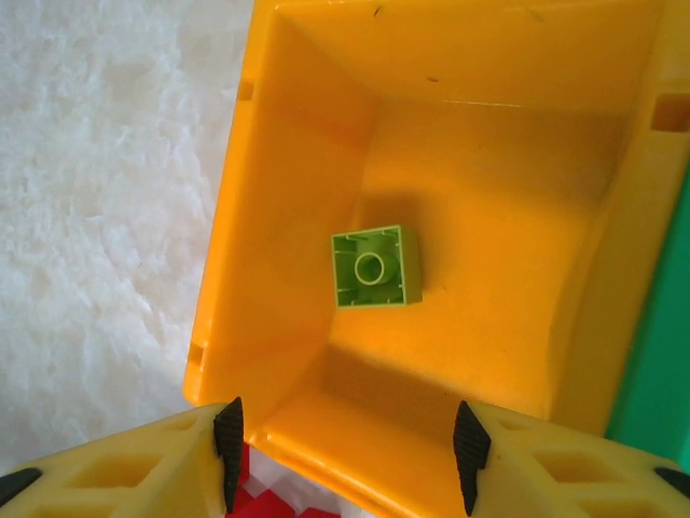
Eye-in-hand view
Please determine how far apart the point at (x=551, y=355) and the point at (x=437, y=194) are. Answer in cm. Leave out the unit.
7.8
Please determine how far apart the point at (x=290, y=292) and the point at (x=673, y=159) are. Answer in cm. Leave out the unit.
12.9
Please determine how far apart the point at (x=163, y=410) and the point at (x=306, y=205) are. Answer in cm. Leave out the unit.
18.5
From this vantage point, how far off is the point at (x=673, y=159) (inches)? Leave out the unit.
3.2
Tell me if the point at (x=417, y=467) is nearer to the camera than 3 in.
Nope
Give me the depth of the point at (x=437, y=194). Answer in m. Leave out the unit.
0.182
